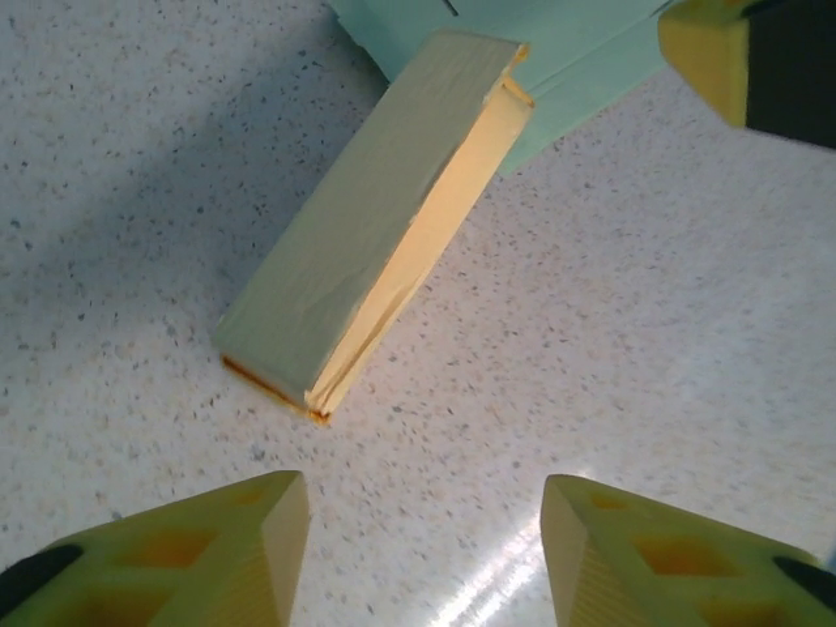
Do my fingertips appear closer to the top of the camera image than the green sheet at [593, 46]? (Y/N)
N.

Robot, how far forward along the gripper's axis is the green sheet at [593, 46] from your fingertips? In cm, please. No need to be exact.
Around 33 cm to go.

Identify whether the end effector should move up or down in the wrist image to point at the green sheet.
Up, in its own frame.

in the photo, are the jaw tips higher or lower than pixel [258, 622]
The jaw tips are higher in the photo.

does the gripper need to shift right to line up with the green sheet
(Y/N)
Y

